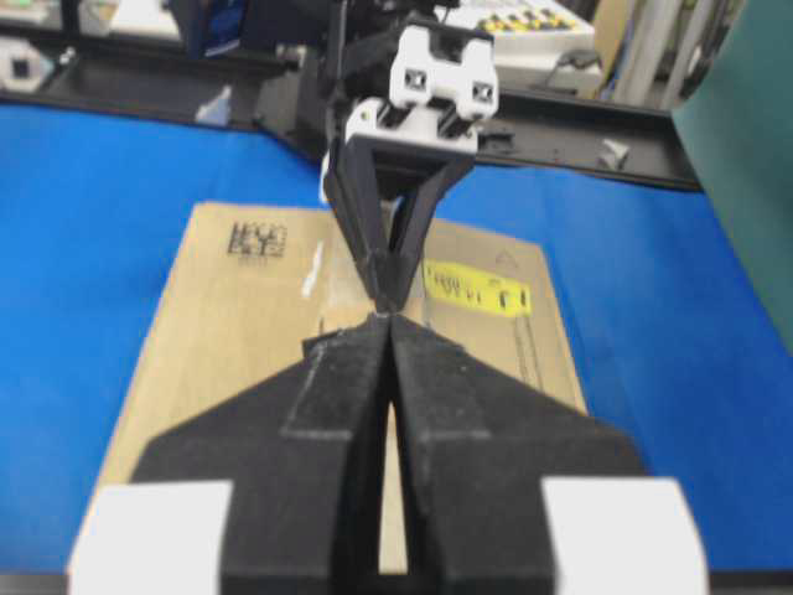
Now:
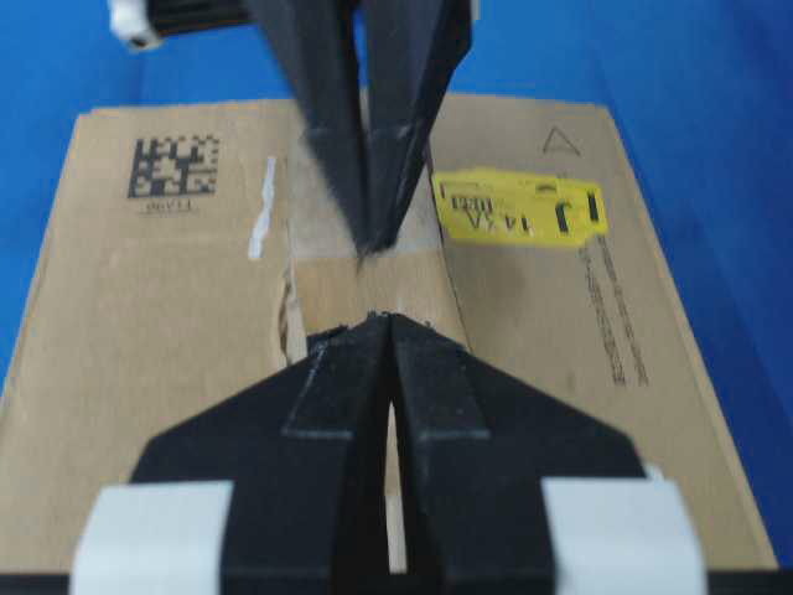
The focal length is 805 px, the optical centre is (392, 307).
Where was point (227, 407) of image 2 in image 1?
on the gripper
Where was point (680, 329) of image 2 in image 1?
[568, 368]
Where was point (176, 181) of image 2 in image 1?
[258, 247]
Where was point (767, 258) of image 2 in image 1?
[657, 377]
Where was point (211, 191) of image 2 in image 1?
[280, 255]
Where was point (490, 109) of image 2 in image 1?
[464, 233]
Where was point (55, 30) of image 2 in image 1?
[150, 161]
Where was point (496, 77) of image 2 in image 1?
hidden
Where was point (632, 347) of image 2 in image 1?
[536, 373]
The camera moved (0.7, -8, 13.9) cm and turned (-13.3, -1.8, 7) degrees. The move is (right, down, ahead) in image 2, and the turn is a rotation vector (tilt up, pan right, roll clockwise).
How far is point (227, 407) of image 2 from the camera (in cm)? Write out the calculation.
Same point in image 1: it moves with the camera, so can't triangulate
Depth: about 10.9 cm
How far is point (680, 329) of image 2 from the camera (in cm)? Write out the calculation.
Same point in image 1: (568, 368)
Lens distortion: small
With the camera's turn undone = (568, 368) rotated by (13.3, 1.8, -7) degrees = (592, 156)
Disparity in y = 156 - 329 = -173 px
Pixels from centre = 156 - 307 = -151 px
Depth = (focal length * move down - pixels from centre * move ahead) / disparity = (805 * (-8) - (-151) * 13.9) / (-173) = (-6440 - (-2098.9)) / (-173) = -4341.1 / (-173) = 25.1 cm
